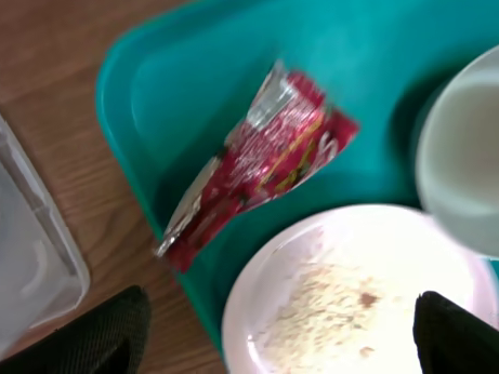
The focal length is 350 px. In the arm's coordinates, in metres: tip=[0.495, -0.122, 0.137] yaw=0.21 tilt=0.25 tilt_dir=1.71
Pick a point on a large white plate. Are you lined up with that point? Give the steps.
Large white plate: at (370, 254)
Spot straight below the gripper: (279, 195)
Offset right in the image ≈ 0.060 m
Offset up in the image ≈ -0.044 m
Image right, in the arm's axes = (cos(yaw), sin(yaw)) = (cos(0.21), sin(0.21)) = (0.978, 0.208)
Image up, in the arm's axes = (-sin(yaw), cos(yaw)) = (-0.208, 0.978)
Move = offset right × image right + offset up × image up = 0.060 × (0.978, 0.208) + (-0.044) × (-0.208, 0.978) = (0.068, -0.031) m
Goal = tip + move = (0.495, -0.122) + (0.068, -0.031) = (0.563, -0.153) m
Length of the move = √(0.068² + (-0.031)²) = 0.075 m
Lined up (within 0.02 m)? 0.075 ≥ 0.02, so no
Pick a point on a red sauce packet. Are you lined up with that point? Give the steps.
Red sauce packet: at (260, 157)
Spot straight below the gripper: (279, 195)
Offset right in the image ≈ -0.011 m
Offset up in the image ≈ 0.023 m
Image right, in the arm's axes = (cos(yaw), sin(yaw)) = (cos(0.21), sin(0.21)) = (0.978, 0.208)
Image up, in the arm's axes = (-sin(yaw), cos(yaw)) = (-0.208, 0.978)
Move = offset right × image right + offset up × image up = -0.011 × (0.978, 0.208) + 0.023 × (-0.208, 0.978) = (-0.016, 0.020) m
Goal = tip + move = (0.495, -0.122) + (-0.016, 0.020) = (0.479, -0.102) m
Length of the move = √((-0.016)² + 0.020²) = 0.026 m
Lined up (within 0.02 m)? 0.026 ≥ 0.02, so no
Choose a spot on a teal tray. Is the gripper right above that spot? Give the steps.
Teal tray: at (370, 39)
Spot straight below the gripper: (279, 195)
Offset right in the image ≈ 0.055 m
Offset up in the image ≈ 0.092 m
Image right, in the arm's axes = (cos(yaw), sin(yaw)) = (cos(0.21), sin(0.21)) = (0.978, 0.208)
Image up, in the arm's axes = (-sin(yaw), cos(yaw)) = (-0.208, 0.978)
Move = offset right × image right + offset up × image up = 0.055 × (0.978, 0.208) + 0.092 × (-0.208, 0.978) = (0.035, 0.101) m
Goal = tip + move = (0.495, -0.122) + (0.035, 0.101) = (0.530, -0.021) m
Length of the move = √(0.035² + 0.101²) = 0.107 m
Lined up (within 0.02 m)? 0.107 ≥ 0.02, so no
